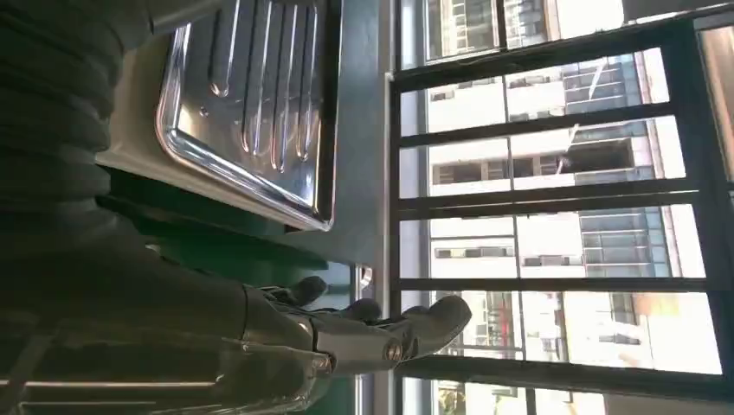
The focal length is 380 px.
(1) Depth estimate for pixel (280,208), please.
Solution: 339 mm
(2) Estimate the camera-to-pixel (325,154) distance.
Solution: 424 mm
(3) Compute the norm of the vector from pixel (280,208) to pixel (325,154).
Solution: 110 mm
